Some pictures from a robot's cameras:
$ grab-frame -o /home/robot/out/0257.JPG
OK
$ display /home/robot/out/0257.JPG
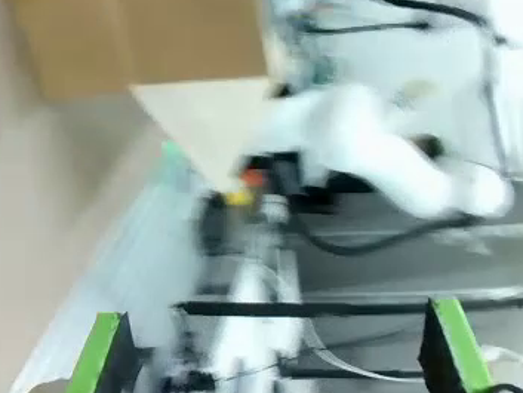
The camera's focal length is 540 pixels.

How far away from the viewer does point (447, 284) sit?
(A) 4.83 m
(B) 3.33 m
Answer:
(B)
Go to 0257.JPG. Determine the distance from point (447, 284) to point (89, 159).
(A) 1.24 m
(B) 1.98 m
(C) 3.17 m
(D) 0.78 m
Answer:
(C)
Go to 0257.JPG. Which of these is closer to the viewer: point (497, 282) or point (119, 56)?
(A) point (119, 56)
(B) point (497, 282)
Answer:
(A)
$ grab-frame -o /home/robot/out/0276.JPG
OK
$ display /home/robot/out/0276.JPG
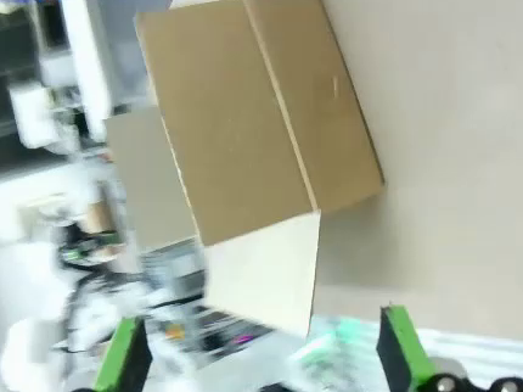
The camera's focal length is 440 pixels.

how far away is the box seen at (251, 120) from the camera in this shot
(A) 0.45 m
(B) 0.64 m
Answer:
(A)
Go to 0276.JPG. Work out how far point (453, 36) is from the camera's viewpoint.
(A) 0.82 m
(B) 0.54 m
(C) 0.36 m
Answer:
(C)
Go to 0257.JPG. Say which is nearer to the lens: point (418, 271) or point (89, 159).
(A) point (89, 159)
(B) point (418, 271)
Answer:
(A)
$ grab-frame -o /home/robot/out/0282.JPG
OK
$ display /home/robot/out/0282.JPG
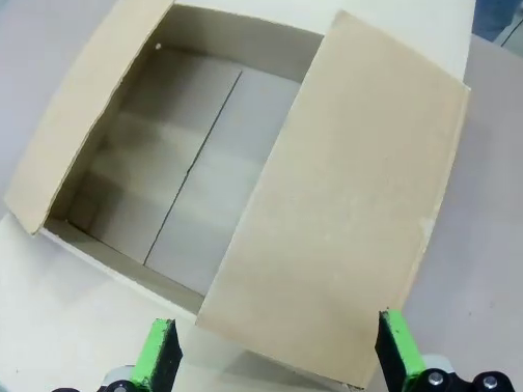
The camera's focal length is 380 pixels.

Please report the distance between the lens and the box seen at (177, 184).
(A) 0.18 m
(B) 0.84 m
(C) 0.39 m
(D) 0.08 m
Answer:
(C)
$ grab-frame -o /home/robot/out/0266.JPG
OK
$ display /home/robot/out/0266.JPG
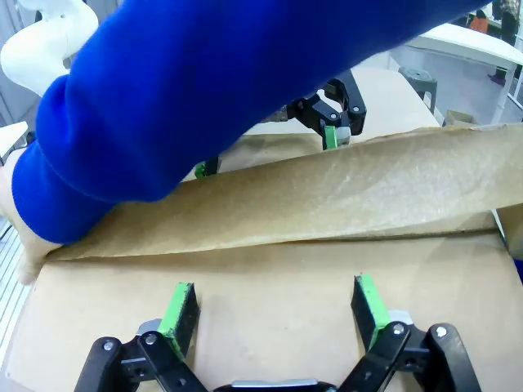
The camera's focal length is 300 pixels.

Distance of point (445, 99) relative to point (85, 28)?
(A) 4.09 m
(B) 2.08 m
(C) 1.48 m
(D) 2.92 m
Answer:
(D)
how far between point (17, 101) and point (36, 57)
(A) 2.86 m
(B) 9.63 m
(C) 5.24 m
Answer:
(A)
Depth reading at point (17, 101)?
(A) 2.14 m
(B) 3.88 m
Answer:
(A)
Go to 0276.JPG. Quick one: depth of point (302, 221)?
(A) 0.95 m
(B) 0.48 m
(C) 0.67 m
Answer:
(B)
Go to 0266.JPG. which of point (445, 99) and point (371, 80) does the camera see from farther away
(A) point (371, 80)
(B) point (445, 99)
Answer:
(B)
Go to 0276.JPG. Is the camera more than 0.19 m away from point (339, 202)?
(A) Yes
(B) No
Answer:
(A)
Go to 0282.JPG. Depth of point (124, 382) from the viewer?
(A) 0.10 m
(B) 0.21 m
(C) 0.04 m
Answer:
(A)
